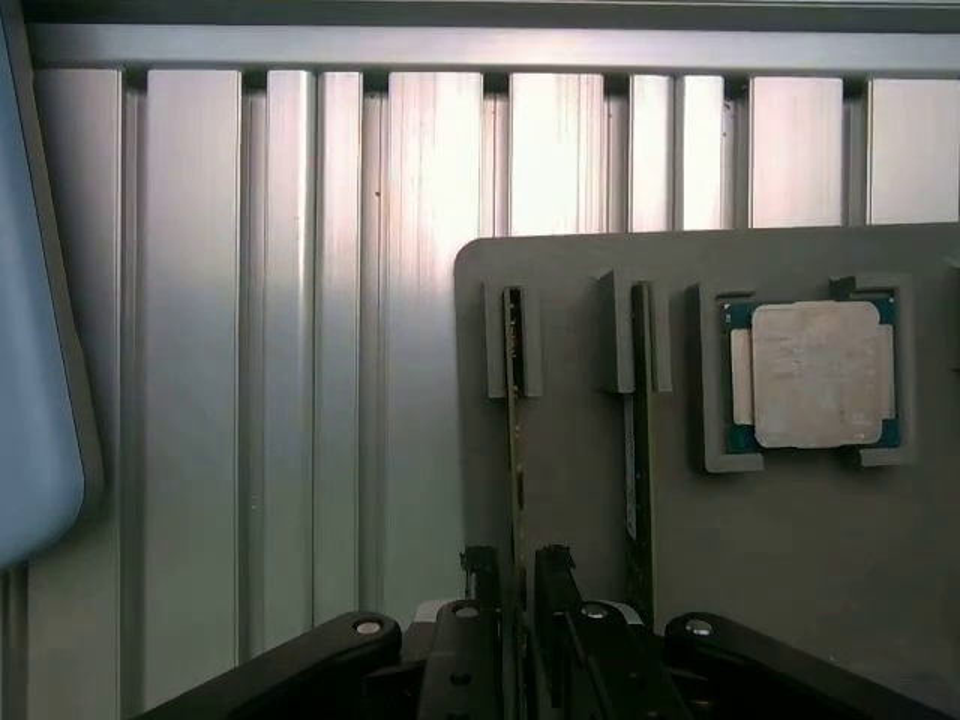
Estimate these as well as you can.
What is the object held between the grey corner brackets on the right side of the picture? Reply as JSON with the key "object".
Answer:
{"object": "computer processor"}
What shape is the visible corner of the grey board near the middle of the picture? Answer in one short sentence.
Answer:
The corner is rounded.
What's the depth of the square silver processor near column 816, row 375 in this frame in inches? Roughly is fine.
Answer:
7 inches, roughly.
3 inches wide hole, the square silver processor near column 816, row 375 pass or not
Answer:
Yep
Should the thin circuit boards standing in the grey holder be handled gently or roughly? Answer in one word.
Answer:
Gently
